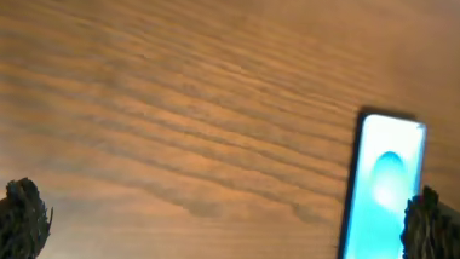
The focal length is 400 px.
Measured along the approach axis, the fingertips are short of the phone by 19.4 centimetres.
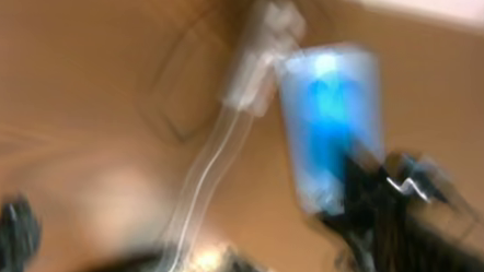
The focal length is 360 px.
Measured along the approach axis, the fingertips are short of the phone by 25.1 centimetres.
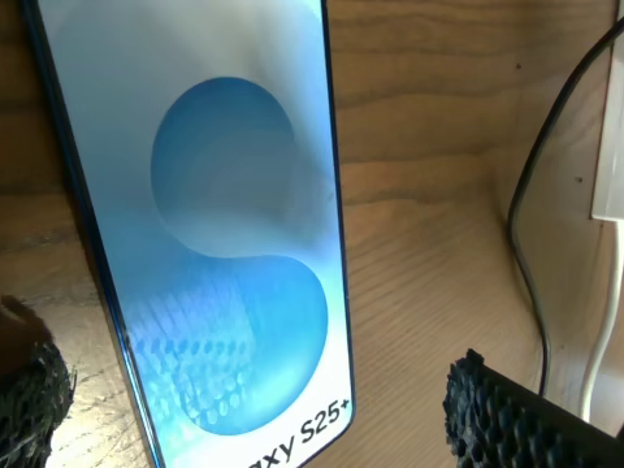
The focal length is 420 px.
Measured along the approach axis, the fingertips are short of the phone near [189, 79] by 2.4 centimetres.
